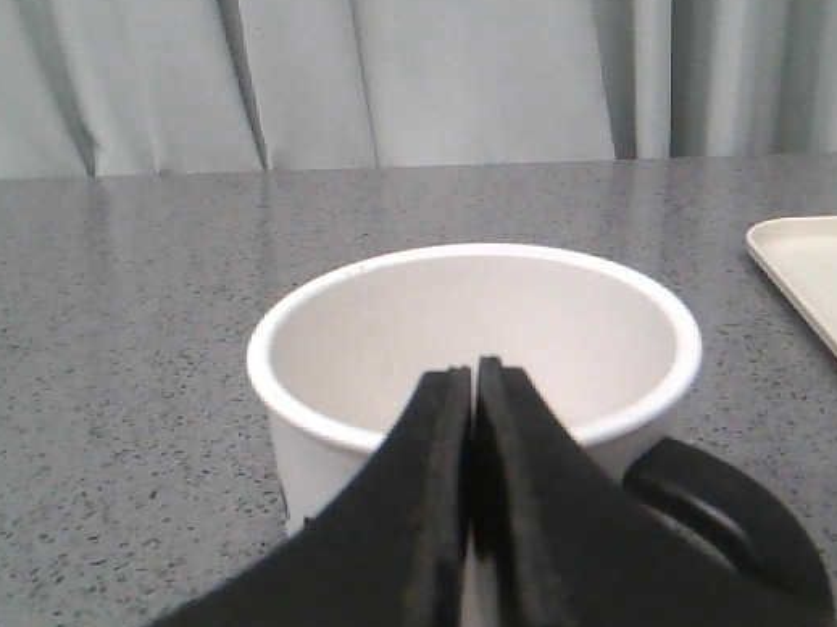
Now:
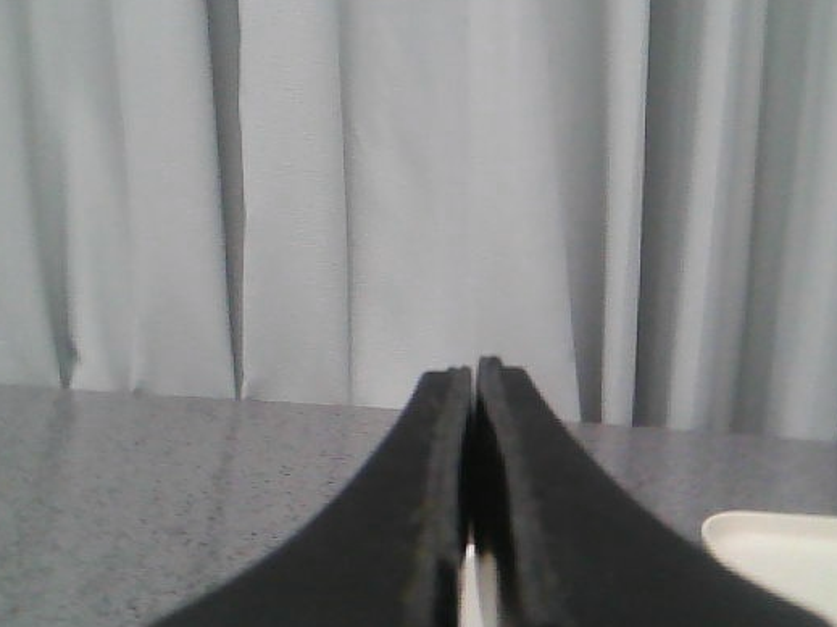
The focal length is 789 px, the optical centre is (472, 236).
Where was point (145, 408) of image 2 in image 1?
[174, 187]
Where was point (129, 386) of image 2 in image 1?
[154, 167]
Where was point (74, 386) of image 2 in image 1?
[100, 172]
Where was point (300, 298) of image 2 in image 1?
[309, 60]
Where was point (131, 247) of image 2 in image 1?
[123, 22]
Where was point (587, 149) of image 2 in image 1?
out of view
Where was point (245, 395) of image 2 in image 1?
[271, 167]
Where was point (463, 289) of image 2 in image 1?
[480, 31]
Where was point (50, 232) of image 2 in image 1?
[36, 16]
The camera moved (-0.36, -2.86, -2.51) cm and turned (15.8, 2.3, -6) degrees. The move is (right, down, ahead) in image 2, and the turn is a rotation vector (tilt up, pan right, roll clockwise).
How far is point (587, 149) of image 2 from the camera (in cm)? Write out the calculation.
Match in image 1: out of view, so can't triangulate
Estimated depth ≈ 64.6 cm
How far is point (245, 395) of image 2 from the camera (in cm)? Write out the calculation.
Match in image 1: (271, 167)
Lens distortion: small
Corrected for the turn = (271, 167) rotated by (-15.8, -2.3, 6) degrees = (231, 364)
Disparity in y = 364 − 395 = -31 px
Pixels from centre = 364 − 236 = 128 px
Depth = (focal length × move down − pixels from centre × move ahead) / disparity = (789 × (-2.86) − 128 × (-2.51)) / (-31) = (-2256.54 − (-321.28)) / (-31) = -1935.26 / (-31) = 62.4 cm
